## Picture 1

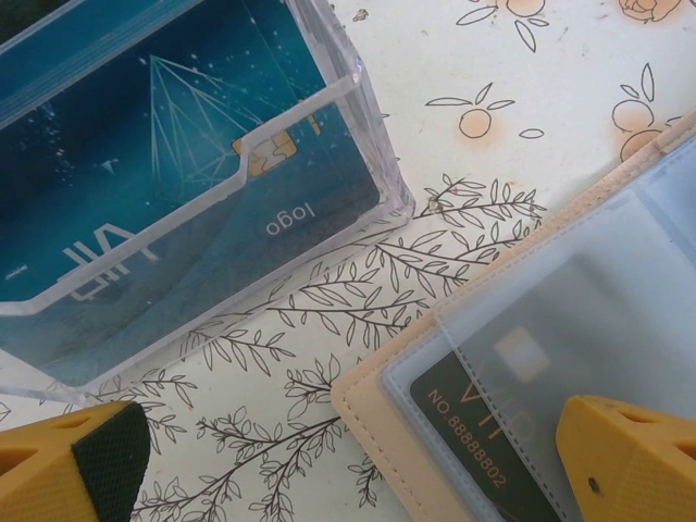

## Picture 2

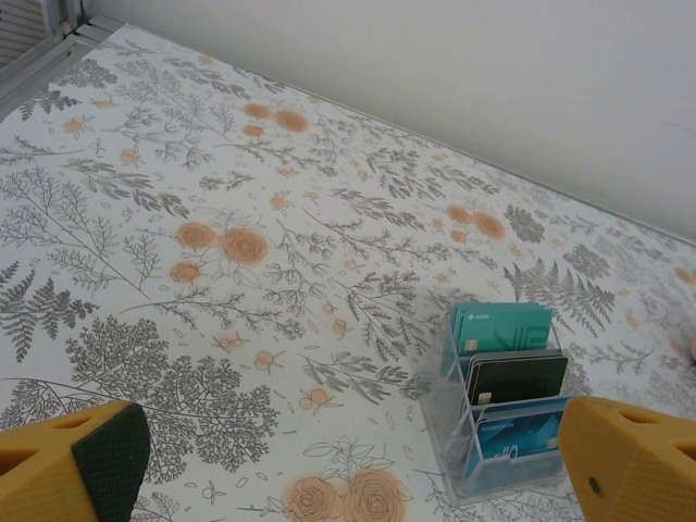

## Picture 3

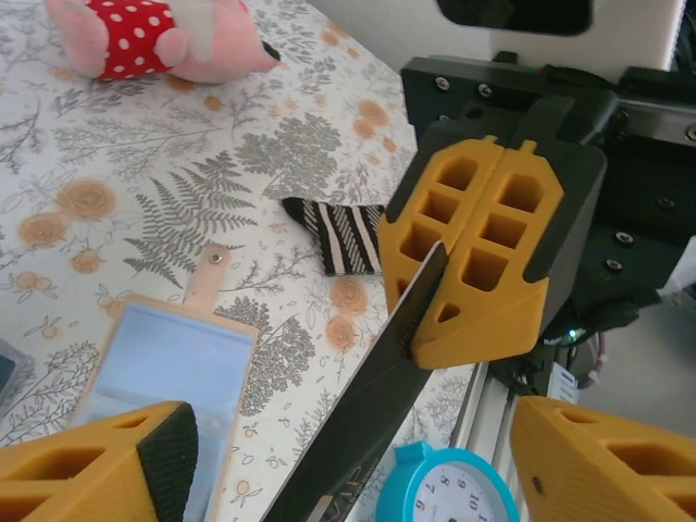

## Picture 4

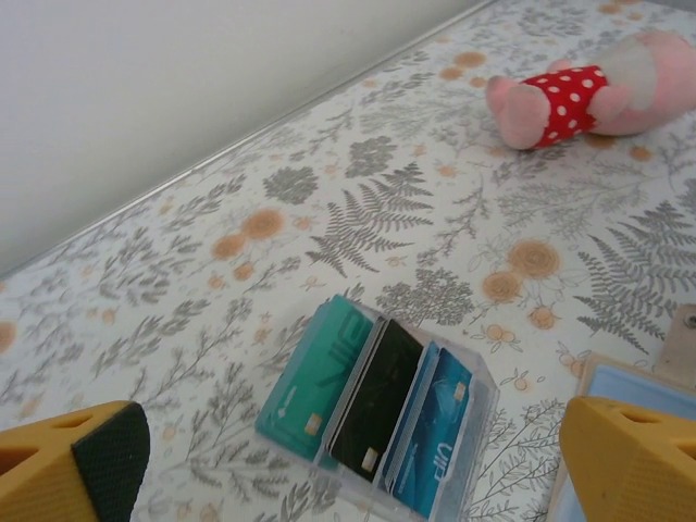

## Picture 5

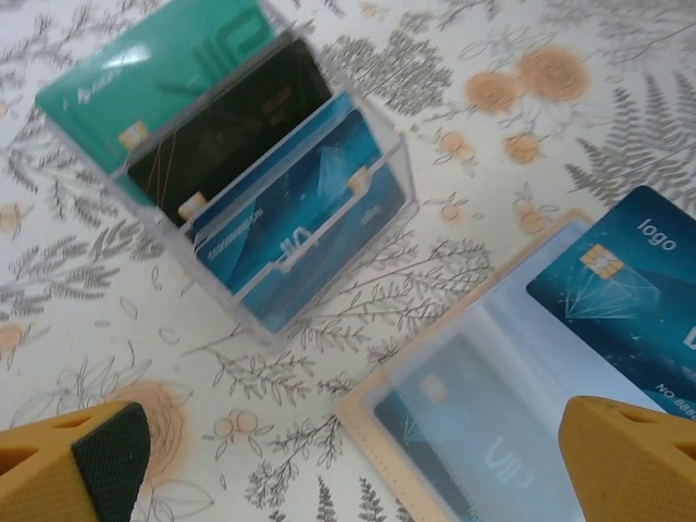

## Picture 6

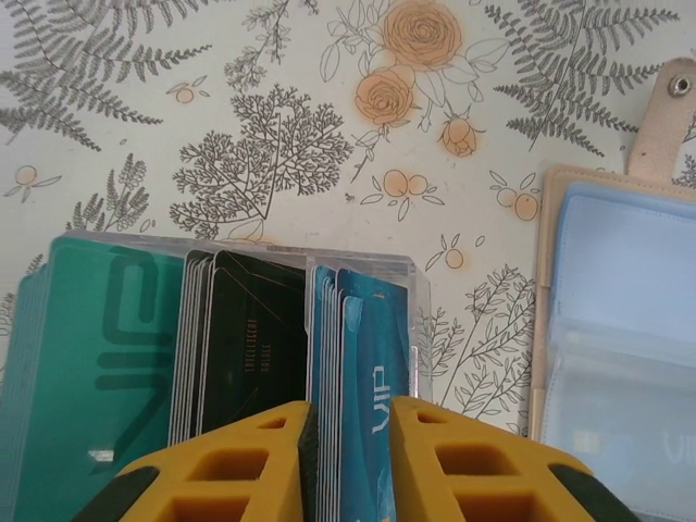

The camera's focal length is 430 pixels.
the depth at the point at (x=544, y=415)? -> 17.4 cm
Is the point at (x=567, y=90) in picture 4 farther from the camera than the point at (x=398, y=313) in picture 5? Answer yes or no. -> yes
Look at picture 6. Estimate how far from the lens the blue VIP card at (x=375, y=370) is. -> 13.6 cm
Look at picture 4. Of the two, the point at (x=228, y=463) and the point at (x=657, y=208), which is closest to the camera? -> the point at (x=228, y=463)
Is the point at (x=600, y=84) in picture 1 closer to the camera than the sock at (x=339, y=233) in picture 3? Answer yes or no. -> yes
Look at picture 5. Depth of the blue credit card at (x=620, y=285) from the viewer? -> 14.3 cm
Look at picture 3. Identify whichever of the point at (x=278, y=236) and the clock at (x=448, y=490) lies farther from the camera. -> the point at (x=278, y=236)
